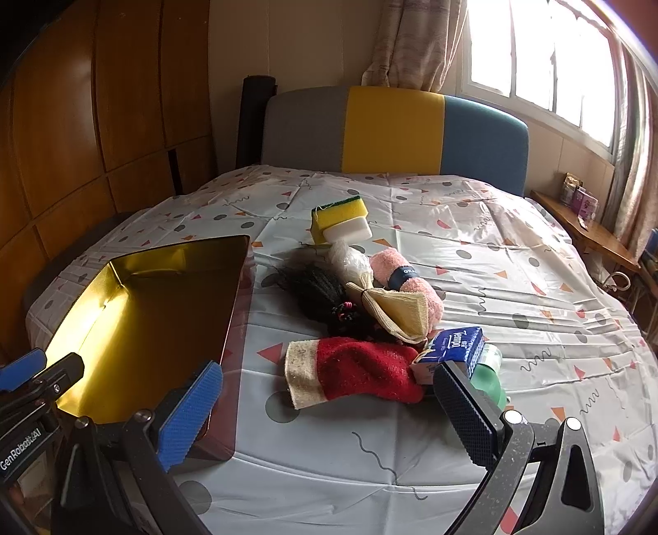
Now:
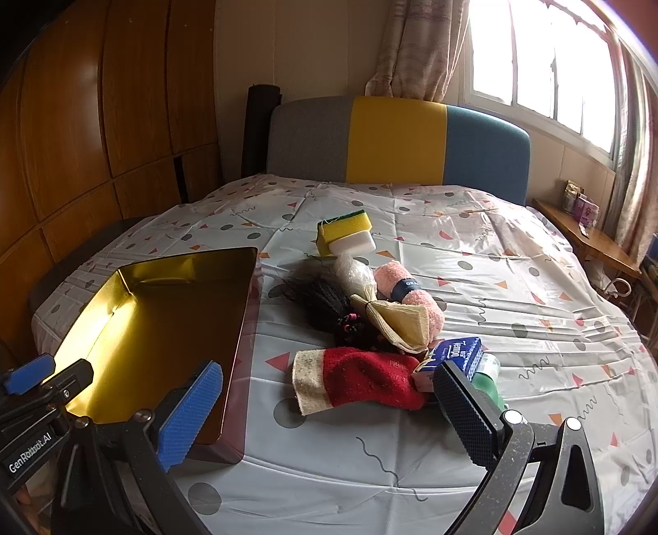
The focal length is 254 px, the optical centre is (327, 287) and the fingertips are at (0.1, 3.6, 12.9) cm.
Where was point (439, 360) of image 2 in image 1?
[440, 351]
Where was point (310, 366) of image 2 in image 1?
[303, 358]
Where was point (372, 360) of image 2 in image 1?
[368, 351]
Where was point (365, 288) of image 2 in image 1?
[361, 276]
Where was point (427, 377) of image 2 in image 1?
[426, 368]
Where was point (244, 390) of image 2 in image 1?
[234, 383]
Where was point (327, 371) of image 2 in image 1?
[320, 362]
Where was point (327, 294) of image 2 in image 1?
[321, 283]
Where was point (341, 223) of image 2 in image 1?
[336, 209]
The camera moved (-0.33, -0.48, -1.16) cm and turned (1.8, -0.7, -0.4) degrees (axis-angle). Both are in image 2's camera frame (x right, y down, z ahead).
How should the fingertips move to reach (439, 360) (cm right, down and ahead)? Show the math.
In image 1: (440, 351)
Lens distortion: too large to triangulate
Depth by eye ≈ 20.9 cm
Right of the camera ≈ 10.3 cm
Down from the camera ≈ 6.7 cm
From the fingertips = (right, down, depth) − fingertips = (10.3, 6.7, 20.9) − (0.1, 3.6, 12.9) = (10.2, 3.1, 8.0) cm
Is that point where the fingertips would close? no
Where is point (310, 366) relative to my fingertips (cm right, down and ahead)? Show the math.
In image 1: (303, 358)
Lens distortion: small
Without the rotation = (303, 358) rotated by (-1.8, 0.7, 0.4) degrees = (305, 366)
Disparity in x = 305 − 310 = -5 px, too small to triangulate
Depth by eye ≈ 23.2 cm
Right of the camera ≈ -1.6 cm
Down from the camera ≈ 7.5 cm
From the fingertips = (right, down, depth) − fingertips = (-1.6, 7.5, 23.2) − (0.1, 3.6, 12.9) = (-1.7, 3.9, 10.3) cm
Is that point where the fingertips would close? no
